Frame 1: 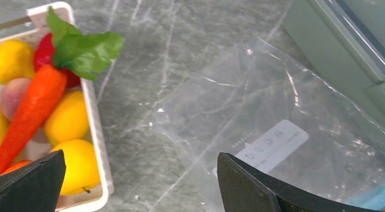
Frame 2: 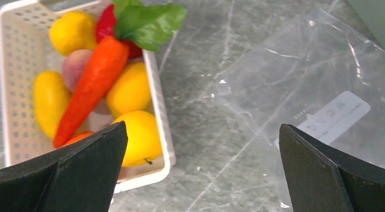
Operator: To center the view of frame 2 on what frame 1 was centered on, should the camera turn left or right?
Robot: right
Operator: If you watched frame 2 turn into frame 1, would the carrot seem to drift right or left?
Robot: left
